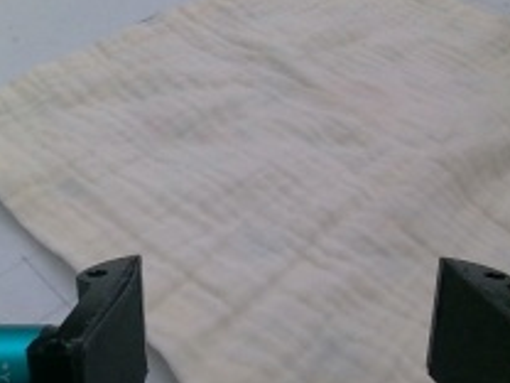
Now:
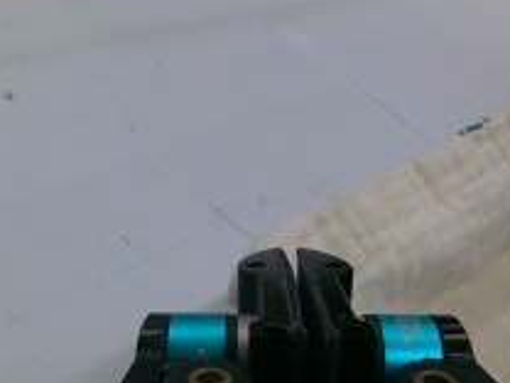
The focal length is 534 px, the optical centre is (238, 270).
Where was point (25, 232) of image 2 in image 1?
out of view
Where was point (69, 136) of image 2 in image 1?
out of view
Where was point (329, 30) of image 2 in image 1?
out of view
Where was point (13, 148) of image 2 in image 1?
out of view
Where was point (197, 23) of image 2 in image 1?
out of view
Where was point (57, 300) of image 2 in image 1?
out of view
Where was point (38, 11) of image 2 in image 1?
out of view
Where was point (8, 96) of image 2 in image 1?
out of view
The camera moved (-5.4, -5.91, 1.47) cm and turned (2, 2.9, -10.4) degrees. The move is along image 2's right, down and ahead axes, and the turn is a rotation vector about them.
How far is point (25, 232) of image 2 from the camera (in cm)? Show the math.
Match in image 1: out of view, so can't triangulate
Depth by eye: about 19.7 cm
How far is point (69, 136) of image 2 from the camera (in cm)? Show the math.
Match in image 1: out of view, so can't triangulate
Depth by eye: about 23.6 cm
